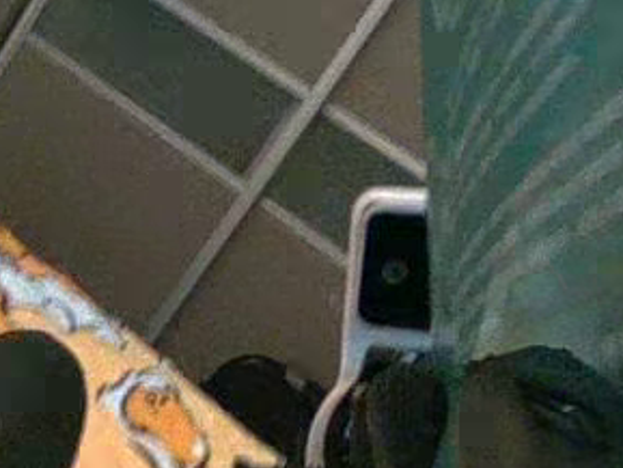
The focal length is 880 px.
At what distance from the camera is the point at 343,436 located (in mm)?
292

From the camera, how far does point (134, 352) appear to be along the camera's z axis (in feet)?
3.273

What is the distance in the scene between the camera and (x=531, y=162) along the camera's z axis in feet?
0.425

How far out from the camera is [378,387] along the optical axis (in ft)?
0.664

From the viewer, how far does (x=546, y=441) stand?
8.6 cm

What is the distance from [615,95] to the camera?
0.107 meters
